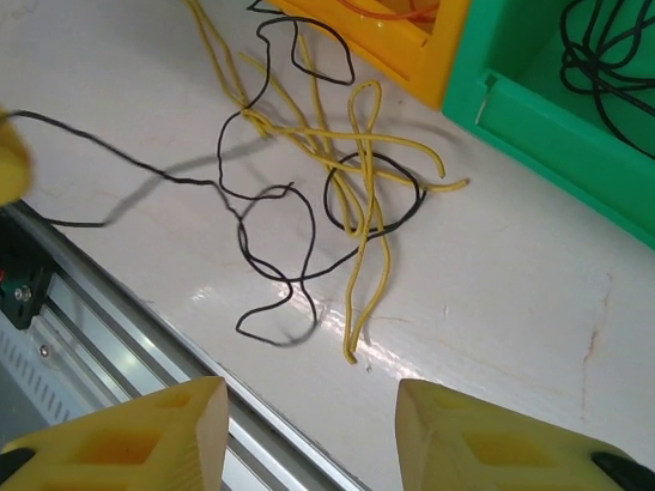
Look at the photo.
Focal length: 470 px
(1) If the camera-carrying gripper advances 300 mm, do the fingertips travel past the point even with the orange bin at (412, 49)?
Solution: Yep
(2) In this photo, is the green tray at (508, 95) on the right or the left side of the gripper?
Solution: Right
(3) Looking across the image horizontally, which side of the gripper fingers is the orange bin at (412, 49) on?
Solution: Right
